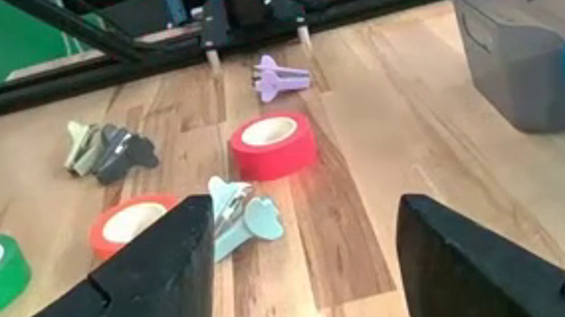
I'd like to know the width of the red tape roll seen at [274, 141]. (Unit: inches) Number only.
2.5
Looking at this photo, what's the depth of the red tape roll seen at [274, 141]? (Unit: inches) Number only.
18.7
